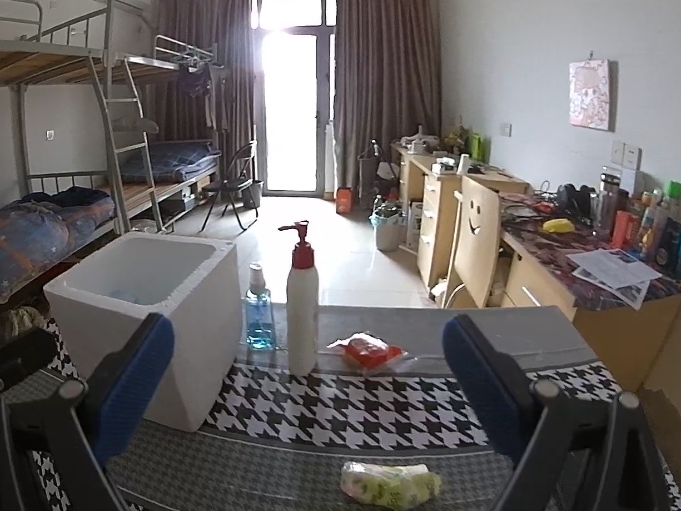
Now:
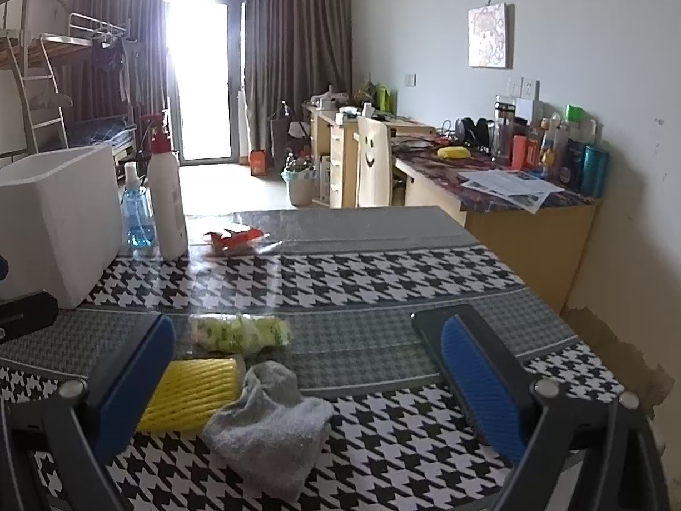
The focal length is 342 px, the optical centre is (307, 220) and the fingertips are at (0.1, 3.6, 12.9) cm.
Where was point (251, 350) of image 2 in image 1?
[408, 507]
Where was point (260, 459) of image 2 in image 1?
out of view
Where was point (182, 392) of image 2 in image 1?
out of view
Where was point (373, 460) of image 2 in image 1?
out of view
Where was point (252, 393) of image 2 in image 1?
out of view
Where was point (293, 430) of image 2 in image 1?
out of view
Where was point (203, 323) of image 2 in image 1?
[359, 479]
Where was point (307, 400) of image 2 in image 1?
out of view
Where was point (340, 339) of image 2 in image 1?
[482, 485]
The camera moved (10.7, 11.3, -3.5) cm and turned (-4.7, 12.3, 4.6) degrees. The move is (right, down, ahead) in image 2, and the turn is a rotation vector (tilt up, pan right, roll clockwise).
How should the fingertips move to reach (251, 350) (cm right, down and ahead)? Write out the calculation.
In image 1: (408, 507)
Lens distortion: too large to triangulate
Depth by eye: about 27.8 cm
Right of the camera: about -4.8 cm
Down from the camera: about 11.2 cm
From the fingertips = (right, down, depth) - fingertips = (-4.8, 11.2, 27.8) - (0.1, 3.6, 12.9) = (-4.9, 7.6, 14.9) cm
Is that point where the fingertips would close? no
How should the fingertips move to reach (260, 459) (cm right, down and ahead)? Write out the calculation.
In image 1: out of view, so can't triangulate
Depth by eye: about 16.6 cm
Right of the camera: about -2.8 cm
Down from the camera: about 14.2 cm
From the fingertips = (right, down, depth) - fingertips = (-2.8, 14.2, 16.6) - (0.1, 3.6, 12.9) = (-2.9, 10.6, 3.7) cm
Is that point where the fingertips would close? no
